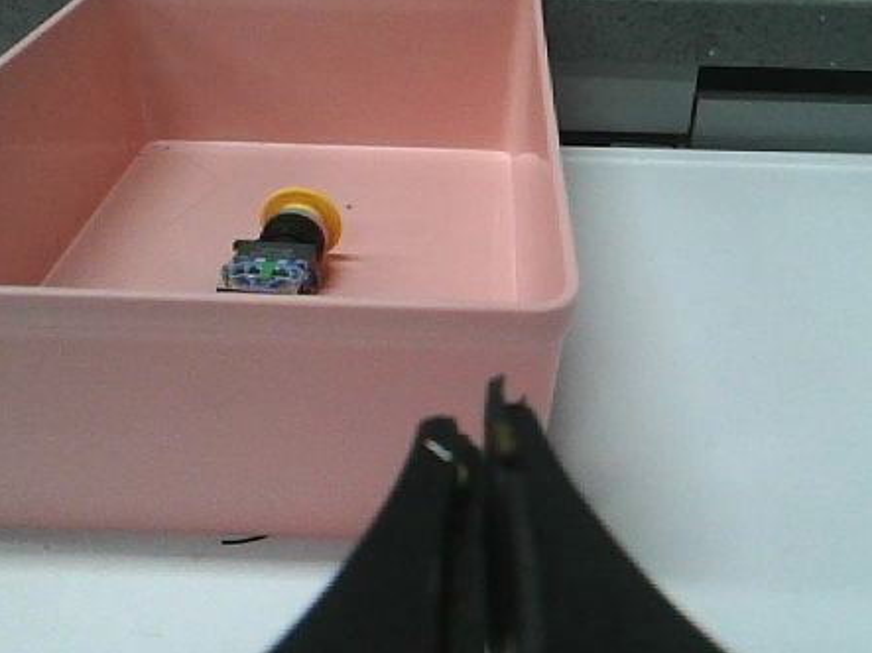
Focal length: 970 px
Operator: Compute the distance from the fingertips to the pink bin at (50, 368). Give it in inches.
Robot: From the fingertips, the distance to the pink bin at (50, 368) comes to 8.0 inches.
